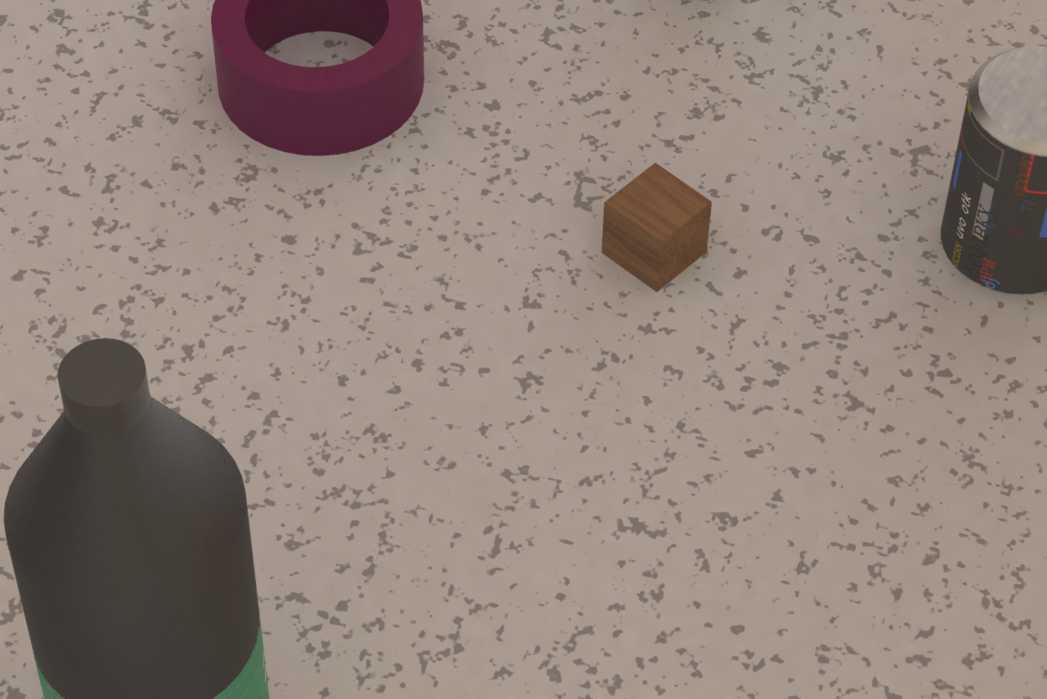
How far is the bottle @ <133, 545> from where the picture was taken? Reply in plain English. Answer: 0.94 m.
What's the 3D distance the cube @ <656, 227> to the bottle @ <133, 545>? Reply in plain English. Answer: 0.45 m or so.
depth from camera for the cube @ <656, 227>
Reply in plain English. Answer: Approximately 1.32 m.
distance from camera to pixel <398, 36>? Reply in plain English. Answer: 1.39 m or so.
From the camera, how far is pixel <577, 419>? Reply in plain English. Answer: Around 1.30 m.
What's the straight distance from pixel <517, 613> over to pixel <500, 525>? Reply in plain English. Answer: They're about 0.05 m apart.
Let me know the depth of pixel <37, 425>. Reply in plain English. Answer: About 1.29 m.
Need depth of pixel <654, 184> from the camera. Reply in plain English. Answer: Maybe 1.34 m.
